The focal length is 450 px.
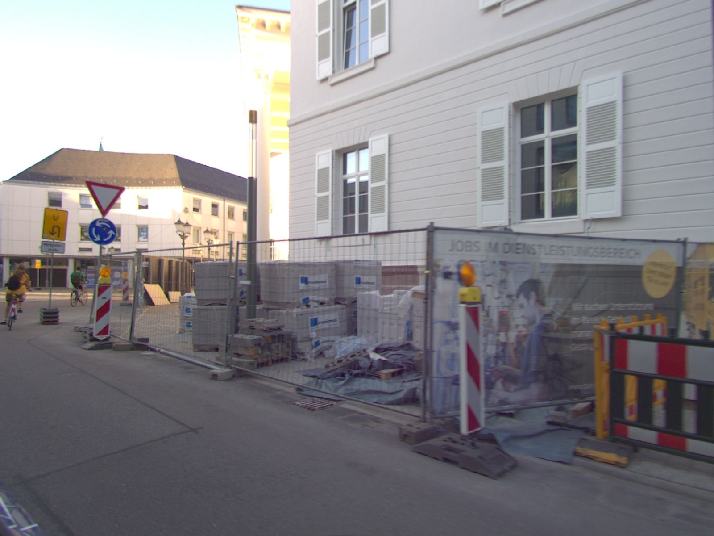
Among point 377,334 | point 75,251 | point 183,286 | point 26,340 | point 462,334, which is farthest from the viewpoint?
point 75,251

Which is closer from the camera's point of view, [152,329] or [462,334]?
[462,334]

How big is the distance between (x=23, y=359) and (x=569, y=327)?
8.27 metres

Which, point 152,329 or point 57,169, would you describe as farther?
point 57,169

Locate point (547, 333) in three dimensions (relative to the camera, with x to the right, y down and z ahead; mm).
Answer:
(1989, 670, 4707)

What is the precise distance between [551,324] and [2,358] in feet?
27.7

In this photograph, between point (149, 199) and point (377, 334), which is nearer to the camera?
point (377, 334)

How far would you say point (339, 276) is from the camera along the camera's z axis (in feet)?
28.9

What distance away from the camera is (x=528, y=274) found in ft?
15.1

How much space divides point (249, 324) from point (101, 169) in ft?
191

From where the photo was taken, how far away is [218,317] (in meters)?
8.53

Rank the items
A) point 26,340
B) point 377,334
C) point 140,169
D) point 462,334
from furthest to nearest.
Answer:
point 140,169 → point 26,340 → point 377,334 → point 462,334

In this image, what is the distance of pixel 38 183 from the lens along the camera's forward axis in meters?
50.1

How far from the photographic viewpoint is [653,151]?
27.3 feet

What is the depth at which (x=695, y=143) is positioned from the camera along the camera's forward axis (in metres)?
7.91

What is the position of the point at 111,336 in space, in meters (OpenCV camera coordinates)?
(-5.26, 1.42, 9.40)

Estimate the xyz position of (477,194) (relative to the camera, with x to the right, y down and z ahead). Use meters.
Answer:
(2.85, -1.67, 10.61)

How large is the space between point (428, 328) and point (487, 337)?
1.06 m

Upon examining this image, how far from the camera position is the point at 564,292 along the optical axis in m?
4.74

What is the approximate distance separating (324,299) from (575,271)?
479cm

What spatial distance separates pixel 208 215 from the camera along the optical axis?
56.3 meters

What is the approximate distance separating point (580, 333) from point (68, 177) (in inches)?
2414

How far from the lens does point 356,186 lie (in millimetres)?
13534
